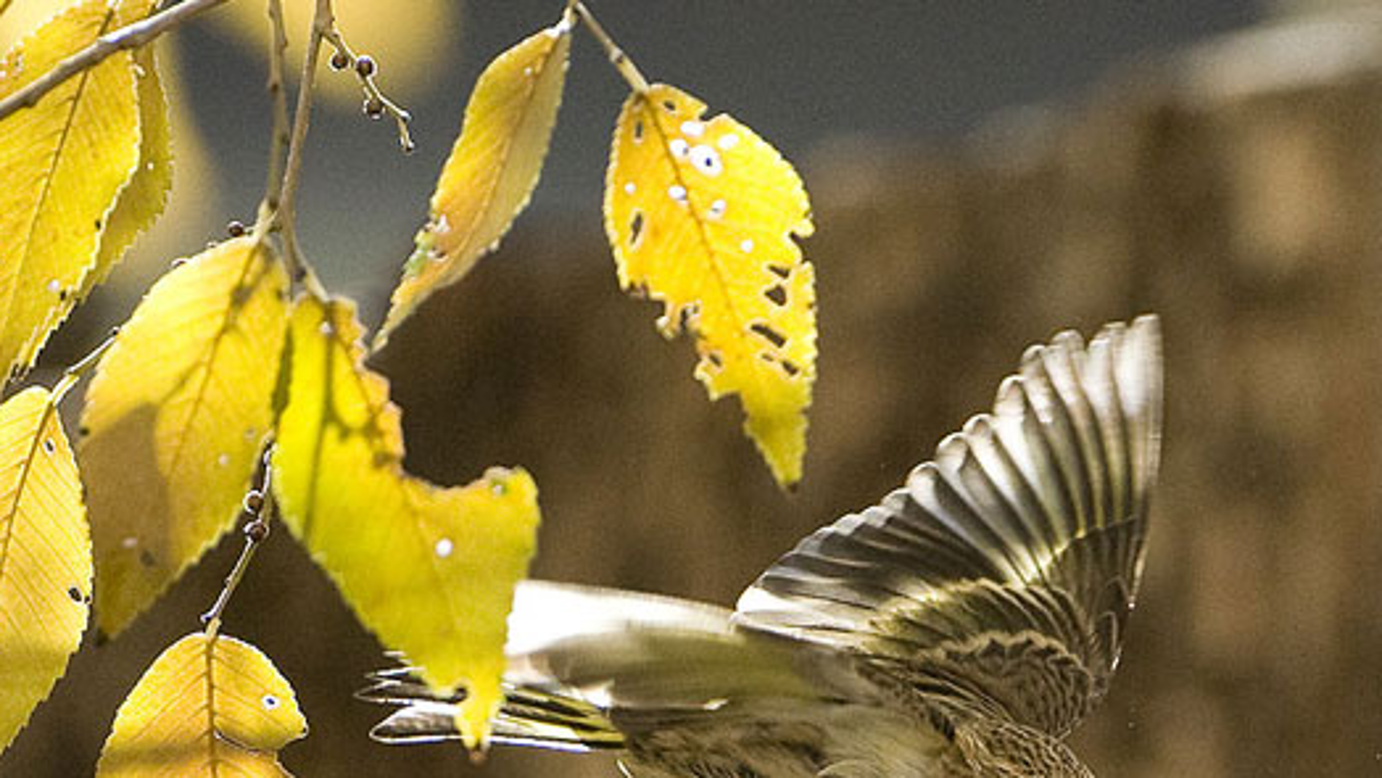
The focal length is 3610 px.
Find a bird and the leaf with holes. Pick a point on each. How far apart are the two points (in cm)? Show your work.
Bird: at (863, 679), depth ≈ 60.3 cm
Leaf with holes: at (399, 520), depth ≈ 47.9 cm
Difference across the image ≈ 7.7 cm
Depth difference = 60.3 - 47.9 = 12.4 cm
Total distance = √(difference across the image² + depth difference²) = √(7.7² + 12.4²) = 14.6 cm
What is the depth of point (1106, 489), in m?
0.690
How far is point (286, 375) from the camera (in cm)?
48.6
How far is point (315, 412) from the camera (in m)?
0.480
